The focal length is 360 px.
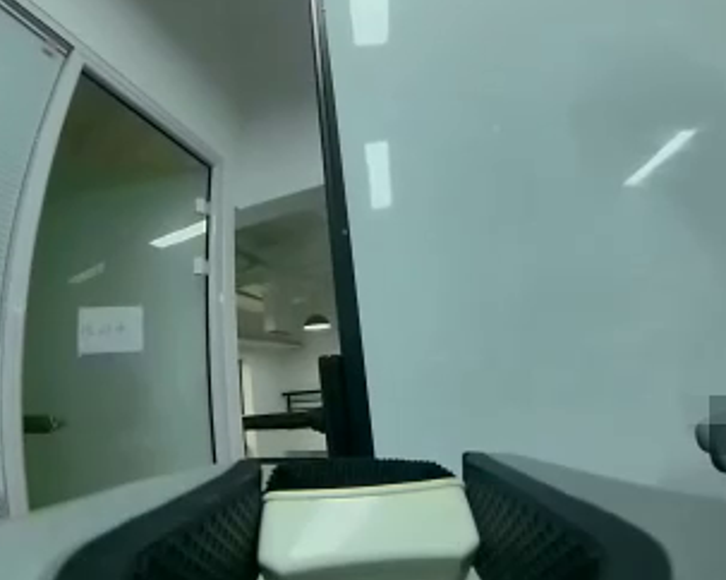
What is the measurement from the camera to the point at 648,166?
30.4 cm

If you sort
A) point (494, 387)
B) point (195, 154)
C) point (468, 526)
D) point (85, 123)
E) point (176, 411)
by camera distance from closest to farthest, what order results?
point (468, 526), point (494, 387), point (85, 123), point (176, 411), point (195, 154)

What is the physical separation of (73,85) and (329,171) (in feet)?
4.35

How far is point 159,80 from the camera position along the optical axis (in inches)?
55.41

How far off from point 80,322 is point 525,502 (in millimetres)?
1379

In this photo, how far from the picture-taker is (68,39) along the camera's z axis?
91.9 centimetres

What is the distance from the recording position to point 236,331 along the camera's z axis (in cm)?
167.8

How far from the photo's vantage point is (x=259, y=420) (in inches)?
70.54

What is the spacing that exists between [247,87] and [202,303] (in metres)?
1.40

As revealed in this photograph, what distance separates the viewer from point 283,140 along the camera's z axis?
1.94 m

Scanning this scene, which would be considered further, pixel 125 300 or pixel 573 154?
pixel 125 300

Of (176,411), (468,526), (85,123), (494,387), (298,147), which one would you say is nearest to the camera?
(468,526)

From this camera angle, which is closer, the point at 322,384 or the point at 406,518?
the point at 406,518

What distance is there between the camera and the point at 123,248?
4.063 ft

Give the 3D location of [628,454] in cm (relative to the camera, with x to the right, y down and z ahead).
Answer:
(23.2, 14.3, 26.0)

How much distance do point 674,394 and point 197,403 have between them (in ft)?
5.39

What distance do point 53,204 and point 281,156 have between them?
1214 mm

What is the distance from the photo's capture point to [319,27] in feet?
1.36

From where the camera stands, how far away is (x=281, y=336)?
7.921 ft

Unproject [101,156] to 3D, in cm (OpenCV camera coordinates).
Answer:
(-99.9, -51.3, 115.4)

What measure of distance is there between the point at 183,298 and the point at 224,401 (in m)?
0.50

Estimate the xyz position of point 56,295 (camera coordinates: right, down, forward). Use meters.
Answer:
(-0.984, 0.020, 0.948)

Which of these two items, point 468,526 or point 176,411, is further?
point 176,411
